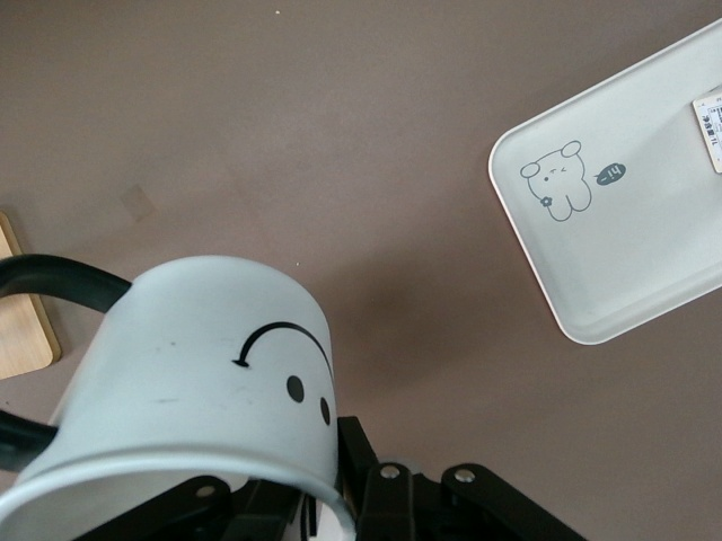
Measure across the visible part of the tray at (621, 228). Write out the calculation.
Actual span ≈ 21.9 cm
Edge pixels: (598, 85), (699, 295)
Span in the image = √((699 − 598)² + (295 − 85)²) = 233 px
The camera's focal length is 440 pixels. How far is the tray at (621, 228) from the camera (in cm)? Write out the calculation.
Depth = focal length × actual span / span in the image = 440 × 21.9 / 233 = 41.4 cm
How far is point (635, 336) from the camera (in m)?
0.422
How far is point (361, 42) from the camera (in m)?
0.385
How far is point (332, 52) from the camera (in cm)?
38.7
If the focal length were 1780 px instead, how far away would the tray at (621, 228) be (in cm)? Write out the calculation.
Depth = focal length × actual span / span in the image = 1780 × 21.9 / 233 = 167.3 cm
